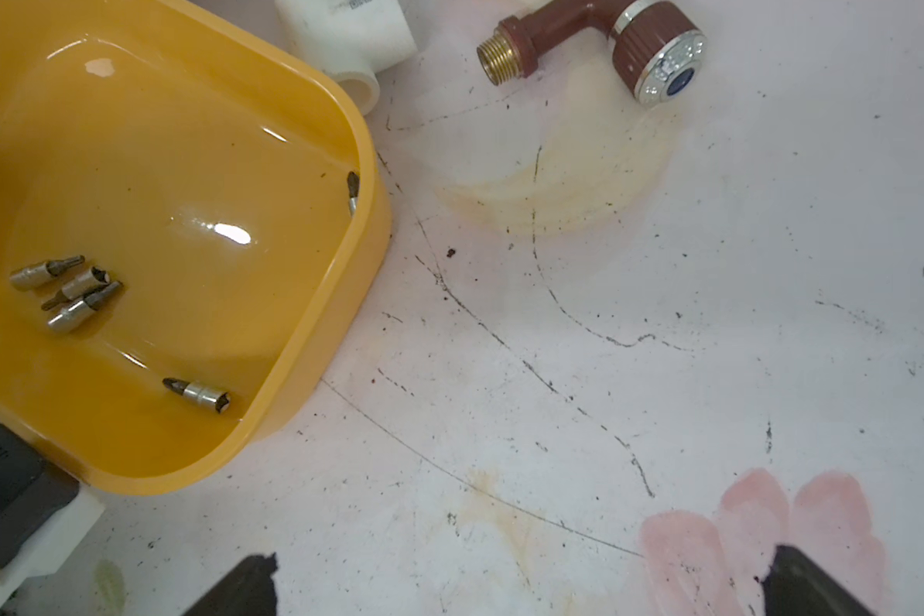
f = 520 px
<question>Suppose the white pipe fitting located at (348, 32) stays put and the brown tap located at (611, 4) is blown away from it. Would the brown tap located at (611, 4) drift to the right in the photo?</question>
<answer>Yes</answer>
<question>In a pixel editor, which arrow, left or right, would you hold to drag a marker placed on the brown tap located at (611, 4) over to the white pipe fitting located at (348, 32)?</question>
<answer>Left</answer>
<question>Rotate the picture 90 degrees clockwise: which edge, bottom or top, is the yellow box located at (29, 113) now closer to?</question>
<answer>Top</answer>
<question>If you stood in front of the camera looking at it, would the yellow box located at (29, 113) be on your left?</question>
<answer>No</answer>
